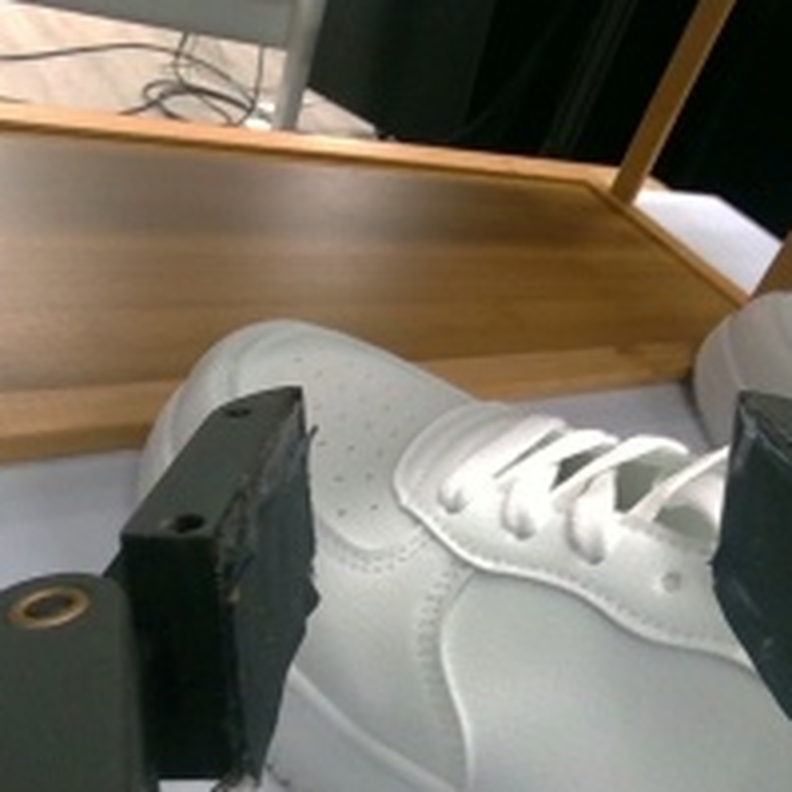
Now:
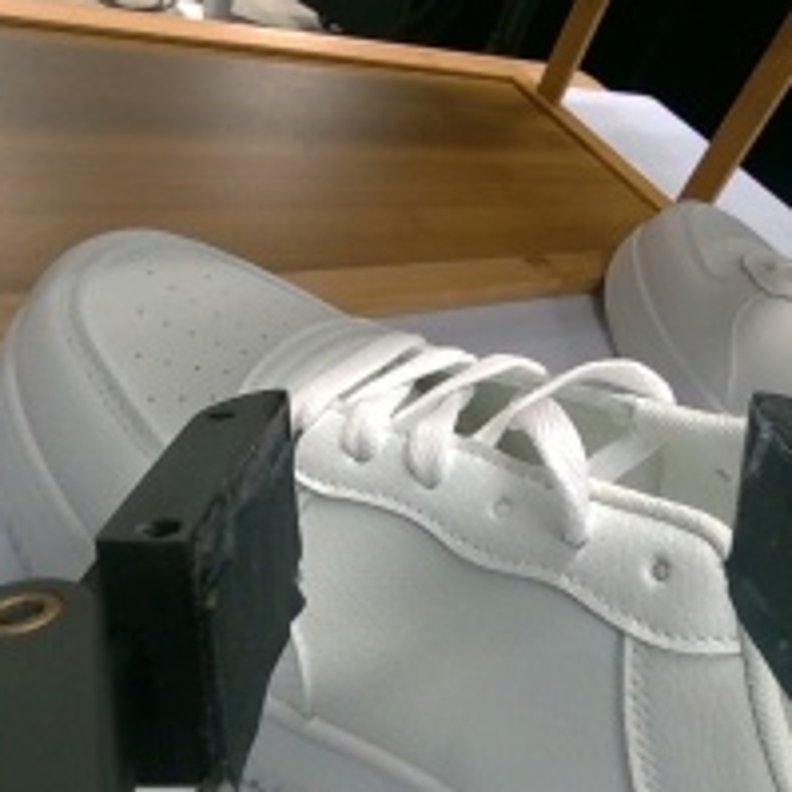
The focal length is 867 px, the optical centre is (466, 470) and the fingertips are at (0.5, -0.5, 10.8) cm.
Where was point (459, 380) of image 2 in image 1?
[608, 459]
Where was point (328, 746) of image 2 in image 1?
out of view
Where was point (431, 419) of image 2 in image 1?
[587, 497]
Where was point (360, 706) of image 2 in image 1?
[522, 783]
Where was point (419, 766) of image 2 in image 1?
out of view
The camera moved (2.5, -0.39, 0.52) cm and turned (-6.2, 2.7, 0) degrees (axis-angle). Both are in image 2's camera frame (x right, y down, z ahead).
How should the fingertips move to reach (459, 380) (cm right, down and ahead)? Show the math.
Match in image 1: (608, 459)
Lens distortion: small
Corrected for the turn = (608, 459) rotated by (6.2, -2.7, 0) degrees = (567, 365)
Shift in x = 567 − 459 = 108 px
Pixels from centre = 567 − 466 = 101 px
Depth = (focal length × move right − pixels from centre × move ahead) ÷ shift = (867 × 2.5 − 101 × 0.52) ÷ 108 = (2167.5 − 52.52) ÷ 108 = 2114.98 ÷ 108 = 19.6 cm
Right of the camera = (x − centre x) × depth ÷ focal length = (459 − 466) × 19.6 ÷ 867 = -0.2 cm
Down from the camera = (y − centre y) × depth ÷ focal length = (380 − 470) × 19.6 ÷ 867 = -2.0 cm
Offset = (right, down, depth) − fingertips = (-0.2, -2.0, 19.6) − (0.5, -0.5, 10.8) = (-0.7, -1.5, 8.8) cm
Would the fingertips close on that exact spot? no
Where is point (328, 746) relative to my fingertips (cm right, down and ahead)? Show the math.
Match in image 1: out of view, so can't triangulate
Depth by eye ≈ 17.6 cm
Right of the camera = (x − centre x) × depth ÷ focal length = (328 − 466) × 17.6 ÷ 867 = -2.8 cm
Down from the camera = (y − centre y) × depth ÷ focal length = (746 − 470) × 17.6 ÷ 867 = 5.6 cm
Offset = (right, down, depth) − fingertips = (-2.8, 5.6, 17.6) − (0.5, -0.5, 10.8) = (-3.3, 6.1, 6.8) cm
Would the fingertips close on that exact spot? no
